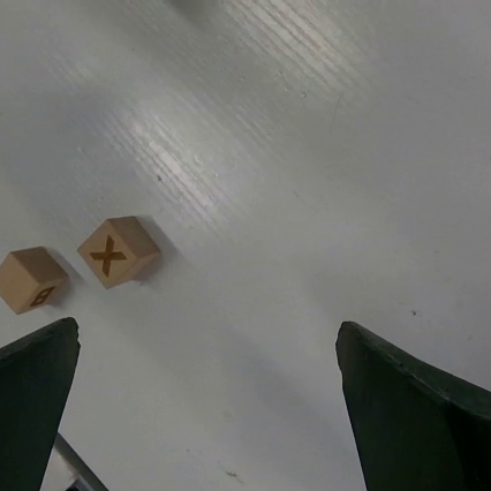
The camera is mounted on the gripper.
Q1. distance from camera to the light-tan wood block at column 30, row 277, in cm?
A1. 28 cm

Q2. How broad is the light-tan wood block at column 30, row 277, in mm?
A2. 41 mm

